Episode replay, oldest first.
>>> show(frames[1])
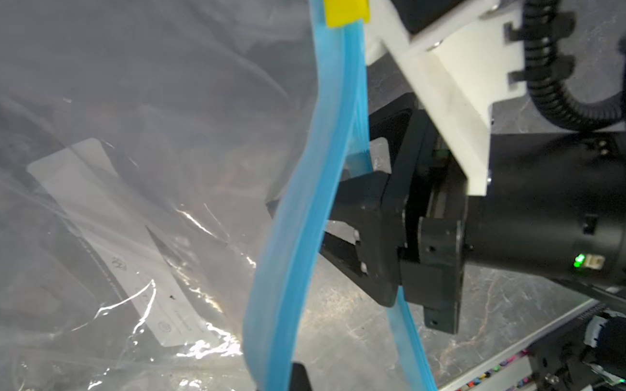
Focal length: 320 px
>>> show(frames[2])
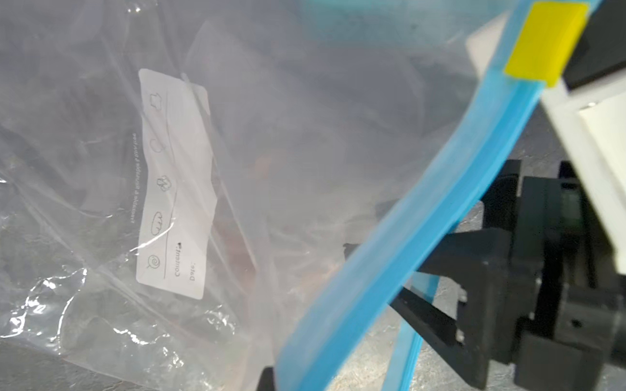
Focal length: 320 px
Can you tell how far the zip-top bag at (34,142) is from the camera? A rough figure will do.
Somewhere near 225 mm.

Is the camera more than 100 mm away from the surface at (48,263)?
Yes

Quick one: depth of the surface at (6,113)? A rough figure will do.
Close to 220 mm.

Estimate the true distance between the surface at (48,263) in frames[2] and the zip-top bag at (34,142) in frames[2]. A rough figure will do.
About 88 mm.

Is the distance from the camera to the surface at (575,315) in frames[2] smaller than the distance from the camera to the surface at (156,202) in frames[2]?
Yes

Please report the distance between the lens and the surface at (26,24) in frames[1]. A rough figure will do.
Looks like 234 mm.

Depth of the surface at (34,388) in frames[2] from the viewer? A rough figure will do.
Roughly 220 mm from the viewpoint.

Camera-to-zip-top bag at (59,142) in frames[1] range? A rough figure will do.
Somewhere near 239 mm.

